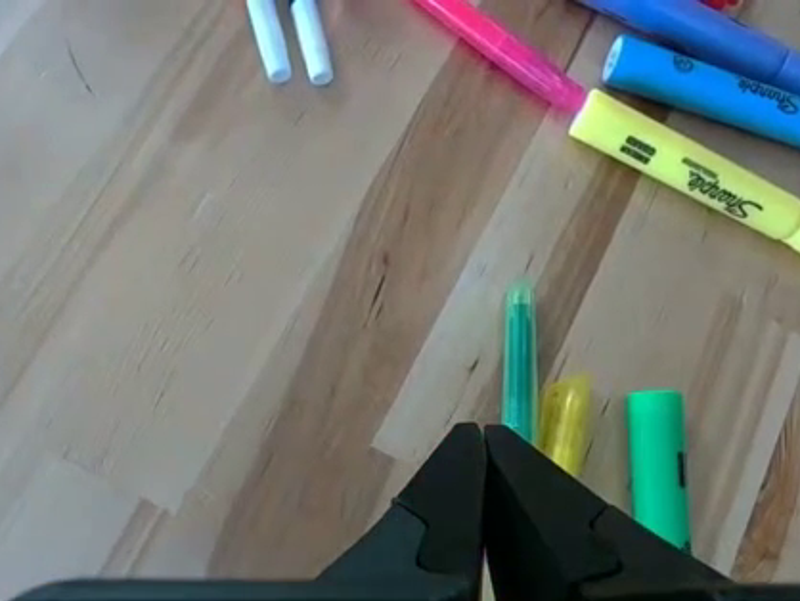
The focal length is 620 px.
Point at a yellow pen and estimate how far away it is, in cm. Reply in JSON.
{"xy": [565, 416], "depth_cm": 21.3}
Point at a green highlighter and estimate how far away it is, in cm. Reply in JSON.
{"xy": [655, 460], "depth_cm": 20.8}
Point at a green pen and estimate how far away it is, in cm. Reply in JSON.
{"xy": [519, 355], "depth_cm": 21.4}
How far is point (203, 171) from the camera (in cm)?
21.7
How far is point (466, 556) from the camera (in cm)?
6.2
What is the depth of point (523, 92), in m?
0.240
